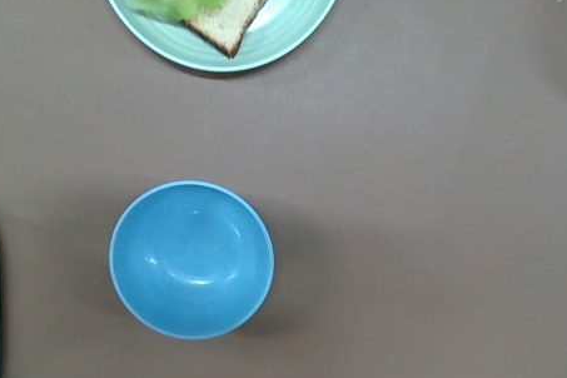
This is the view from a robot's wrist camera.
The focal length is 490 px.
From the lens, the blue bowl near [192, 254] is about 43.8 centimetres away.
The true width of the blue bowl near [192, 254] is 13.5 centimetres.
